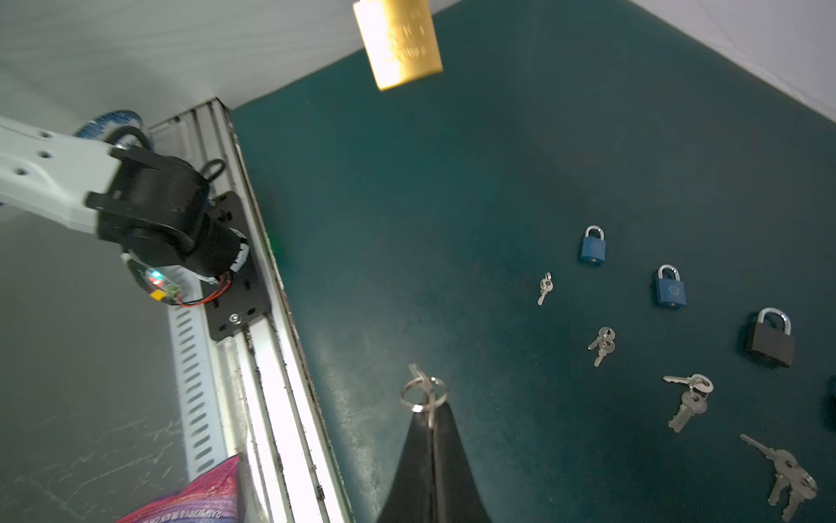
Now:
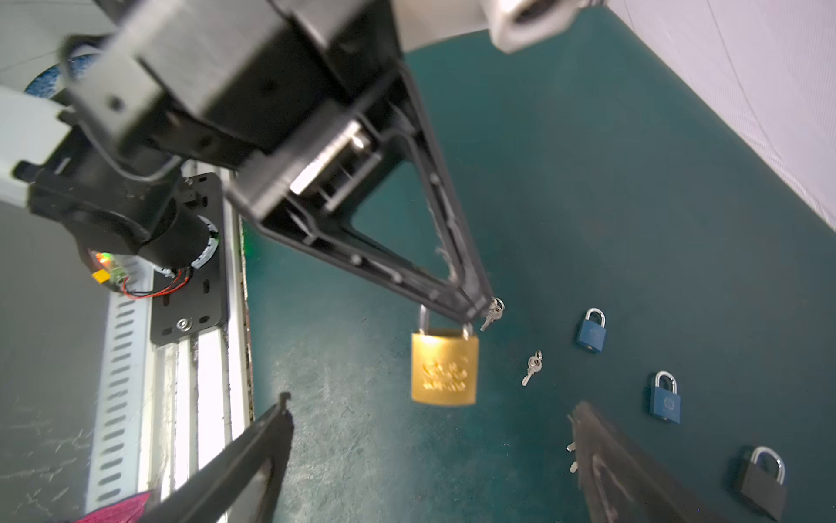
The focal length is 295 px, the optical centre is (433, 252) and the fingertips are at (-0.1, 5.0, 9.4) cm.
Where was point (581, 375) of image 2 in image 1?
[591, 286]
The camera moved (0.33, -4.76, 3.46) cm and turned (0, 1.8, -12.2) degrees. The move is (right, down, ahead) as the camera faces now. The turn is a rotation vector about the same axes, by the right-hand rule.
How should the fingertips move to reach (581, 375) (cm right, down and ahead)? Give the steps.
Same point in image 1: (591, 286)
Lens distortion: small, but non-square pixels can throw off triangulation
Depth by eye ≈ 30.0 cm
Right of the camera ≈ 15.1 cm
Down from the camera ≈ 11.8 cm
From the fingertips = (right, down, depth) - fingertips = (15.1, 11.8, 30.0) - (-0.1, 5.0, 9.4) = (15.2, 6.8, 20.6) cm
Between the fingers? no
